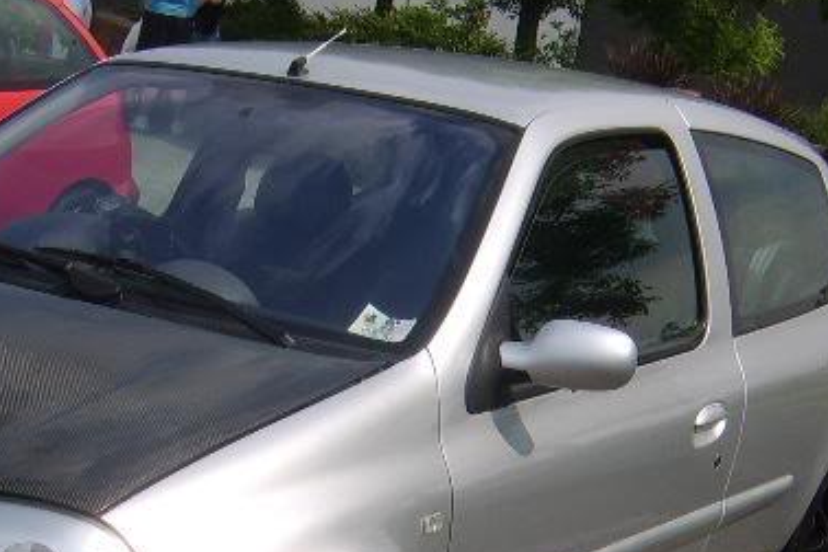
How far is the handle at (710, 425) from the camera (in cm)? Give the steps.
Opposite edges: (710, 403), (710, 444)
True size ~ 9.1 cm
Size in pixels = 444 - 403 = 41 px
Focal length ~ 1860 px
Depth = focal length * true size / size in pixels = 1860 * 9.1 / 41 = 412.8 cm
